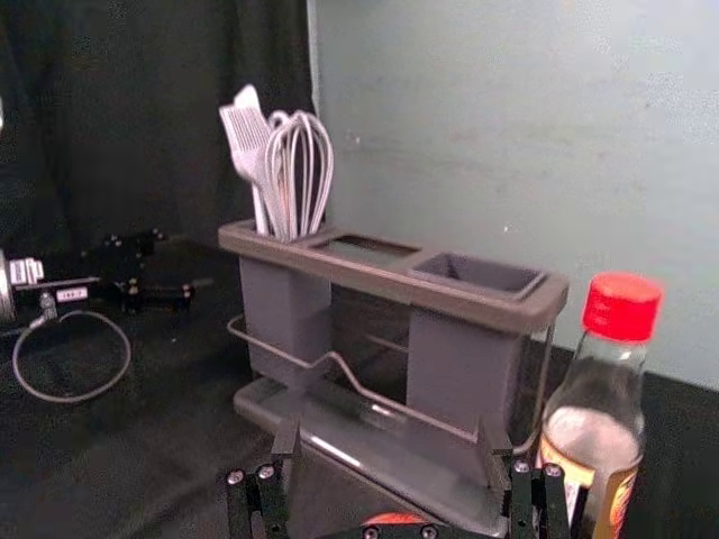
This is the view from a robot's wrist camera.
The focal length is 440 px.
**Which of pixel (x=337, y=104) and pixel (x=153, y=418) is the camera farther from?**
As for pixel (x=337, y=104) and pixel (x=153, y=418), the farther away is pixel (x=337, y=104).

**Which of pixel (x=279, y=375) and pixel (x=442, y=152) is the camera farther from?**
As for pixel (x=279, y=375) and pixel (x=442, y=152), the farther away is pixel (x=442, y=152).

**Which of pixel (x=356, y=222) and pixel (x=172, y=160) is the camera farther from?**
As for pixel (x=356, y=222) and pixel (x=172, y=160), the farther away is pixel (x=356, y=222).

**What's the distance from my viewpoint to pixel (x=337, y=305)?**
The distance between the lens and pixel (x=337, y=305) is 58.1 cm.

**Q: distance between pixel (x=337, y=305) and pixel (x=279, y=375)?**
Measured in 3D, the distance from pixel (x=337, y=305) to pixel (x=279, y=375) is 24.2 cm.

**What distance separates pixel (x=337, y=104) from pixel (x=356, y=222)?**
Measured point to point, pixel (x=337, y=104) and pixel (x=356, y=222) are 24.7 cm apart.

